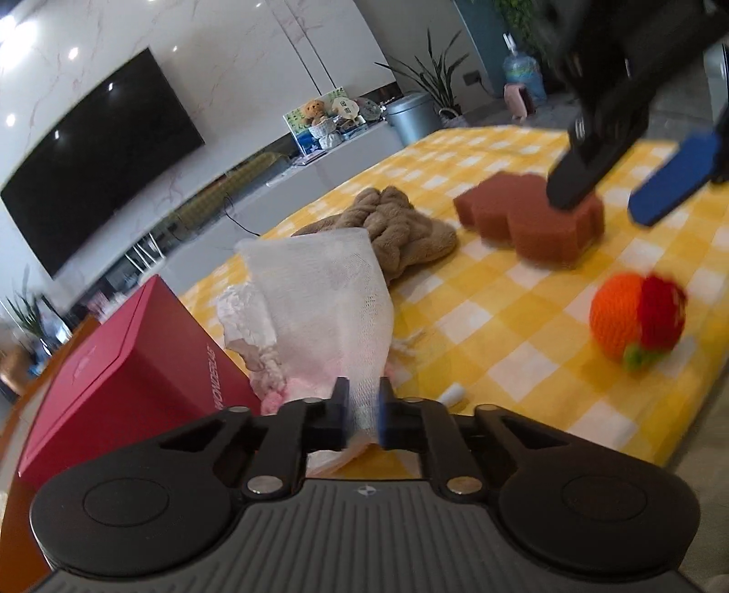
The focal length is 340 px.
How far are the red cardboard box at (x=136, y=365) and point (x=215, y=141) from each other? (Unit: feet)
5.8 ft

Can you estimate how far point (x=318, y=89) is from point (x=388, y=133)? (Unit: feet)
1.6 ft

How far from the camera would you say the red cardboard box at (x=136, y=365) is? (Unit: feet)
0.4 ft

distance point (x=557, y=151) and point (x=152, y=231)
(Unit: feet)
6.0 ft

